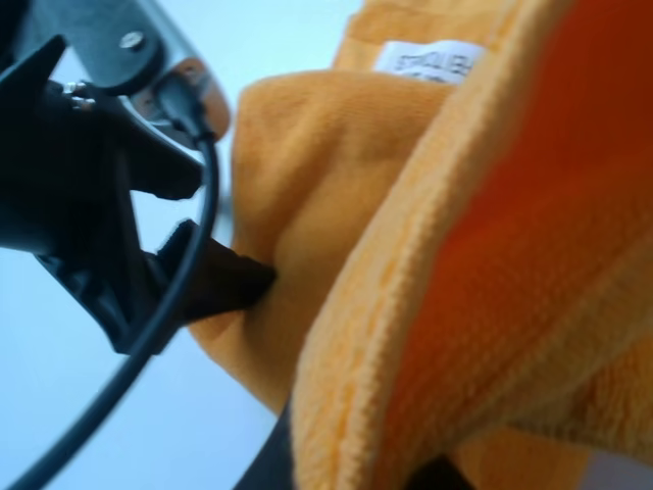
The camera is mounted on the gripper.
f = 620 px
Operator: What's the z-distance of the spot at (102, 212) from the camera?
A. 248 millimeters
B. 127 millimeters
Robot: A. 248 millimeters
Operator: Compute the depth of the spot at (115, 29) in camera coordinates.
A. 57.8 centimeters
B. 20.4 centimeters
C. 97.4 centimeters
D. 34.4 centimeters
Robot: B. 20.4 centimeters
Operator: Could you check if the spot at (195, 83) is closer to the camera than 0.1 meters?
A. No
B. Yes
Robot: A. No
